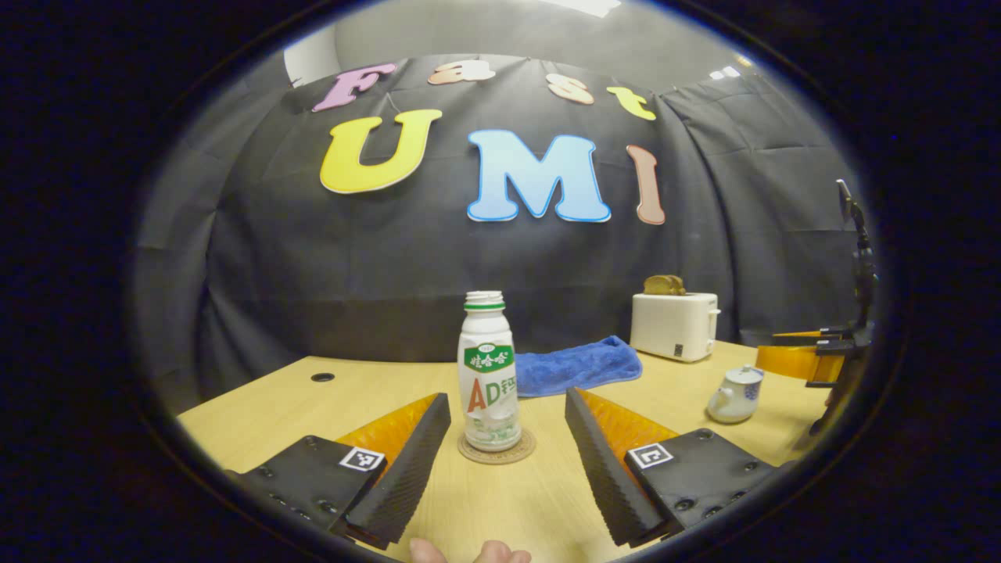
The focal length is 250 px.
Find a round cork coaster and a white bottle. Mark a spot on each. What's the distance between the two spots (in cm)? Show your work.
Round cork coaster: at (497, 450), depth ~ 24.5 cm
White bottle: at (488, 372), depth ~ 23.1 cm
Gap across the image ~ 13.1 cm
Depth gap = 24.5 - 23.1 = 1.4 cm
Distance = sqrt(gap across the image**2 + depth gap**2) = sqrt(13.1**2 + 1.4**2) = 13.2 cm
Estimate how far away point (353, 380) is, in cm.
44.7
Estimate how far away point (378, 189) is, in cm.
54.8
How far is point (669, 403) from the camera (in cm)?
31.2
